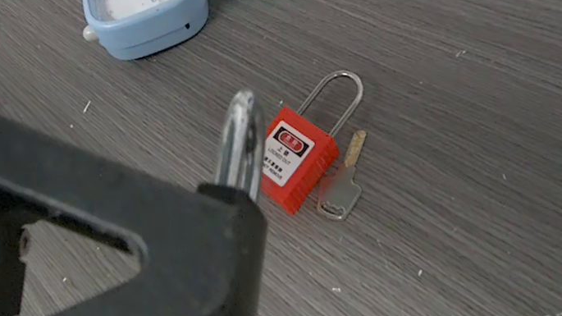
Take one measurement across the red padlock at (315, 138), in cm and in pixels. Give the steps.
Physical size ≈ 4.1 cm
Opposite edges: (280, 112), (338, 155)
Size in pixels = √((338 − 280)² + (155 − 112)²) = 72 px
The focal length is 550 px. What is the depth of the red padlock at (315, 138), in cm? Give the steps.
Depth = focal length × physical size ÷ size in pixels = 550 × 4.1 ÷ 72 = 31.3 cm
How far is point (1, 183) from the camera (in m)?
0.087
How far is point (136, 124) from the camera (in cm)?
40.1
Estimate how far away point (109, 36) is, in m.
0.400
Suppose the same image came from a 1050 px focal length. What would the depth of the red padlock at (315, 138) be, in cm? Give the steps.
Depth = focal length × physical size ÷ size in pixels = 1050 × 4.1 ÷ 72 = 59.8 cm
